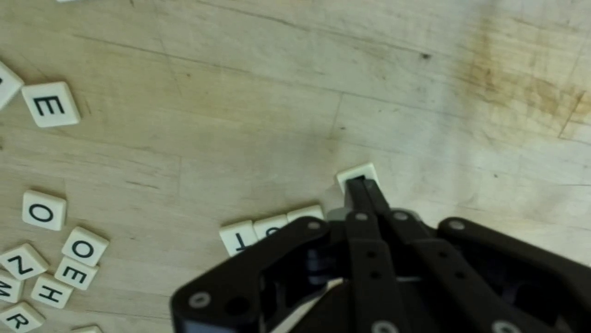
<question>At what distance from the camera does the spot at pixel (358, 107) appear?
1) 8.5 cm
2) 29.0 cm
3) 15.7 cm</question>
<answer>3</answer>
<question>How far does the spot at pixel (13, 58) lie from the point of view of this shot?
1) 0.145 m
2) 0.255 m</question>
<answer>1</answer>
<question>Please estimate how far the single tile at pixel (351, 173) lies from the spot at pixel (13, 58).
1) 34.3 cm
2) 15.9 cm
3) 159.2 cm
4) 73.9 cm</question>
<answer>2</answer>
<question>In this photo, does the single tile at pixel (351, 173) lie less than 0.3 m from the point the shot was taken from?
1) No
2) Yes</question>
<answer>2</answer>
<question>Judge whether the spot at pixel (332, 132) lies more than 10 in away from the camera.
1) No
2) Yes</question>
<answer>1</answer>
